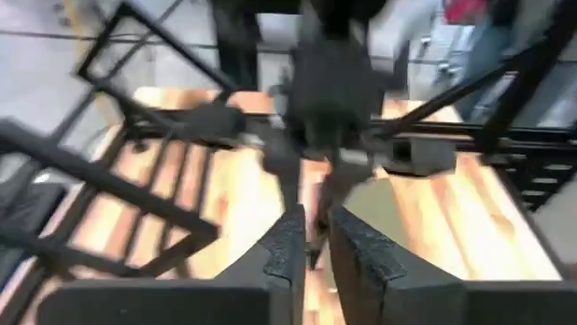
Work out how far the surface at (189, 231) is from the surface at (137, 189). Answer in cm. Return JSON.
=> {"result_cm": 6.7}
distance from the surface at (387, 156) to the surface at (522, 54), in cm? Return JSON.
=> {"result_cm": 48.6}
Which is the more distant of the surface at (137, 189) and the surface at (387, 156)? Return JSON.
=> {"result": "surface at (137, 189)"}
